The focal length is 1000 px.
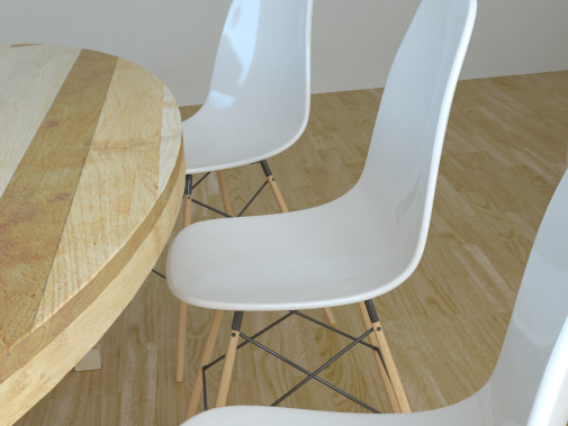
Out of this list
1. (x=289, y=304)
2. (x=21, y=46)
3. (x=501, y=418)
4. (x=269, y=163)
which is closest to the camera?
(x=501, y=418)

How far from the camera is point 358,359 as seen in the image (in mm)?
2316

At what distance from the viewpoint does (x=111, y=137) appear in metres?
1.47

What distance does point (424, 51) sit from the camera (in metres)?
1.67

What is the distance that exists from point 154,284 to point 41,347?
75.9 inches

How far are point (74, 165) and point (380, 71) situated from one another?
374 cm

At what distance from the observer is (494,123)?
13.7 ft

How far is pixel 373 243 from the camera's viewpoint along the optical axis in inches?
67.5

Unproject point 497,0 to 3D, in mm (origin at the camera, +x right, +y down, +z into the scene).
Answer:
(1033, -1033, 4892)

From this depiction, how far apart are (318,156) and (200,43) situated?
1.22 metres

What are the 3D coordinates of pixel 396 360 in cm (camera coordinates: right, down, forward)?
(25, 33, 230)

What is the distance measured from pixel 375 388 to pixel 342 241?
1.79 feet

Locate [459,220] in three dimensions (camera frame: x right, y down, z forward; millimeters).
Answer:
(537, 22, 3126)

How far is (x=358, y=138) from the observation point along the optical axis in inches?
161

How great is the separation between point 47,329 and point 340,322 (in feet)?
5.48

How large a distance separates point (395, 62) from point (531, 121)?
2.55m

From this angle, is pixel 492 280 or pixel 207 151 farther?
pixel 492 280

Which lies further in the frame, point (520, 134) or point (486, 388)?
point (520, 134)

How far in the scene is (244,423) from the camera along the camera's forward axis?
3.87ft

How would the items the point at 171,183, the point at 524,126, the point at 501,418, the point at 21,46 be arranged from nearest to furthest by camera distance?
the point at 501,418 → the point at 171,183 → the point at 21,46 → the point at 524,126

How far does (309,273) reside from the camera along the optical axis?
1.66m

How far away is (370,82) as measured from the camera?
4.96m

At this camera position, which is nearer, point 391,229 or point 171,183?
point 171,183
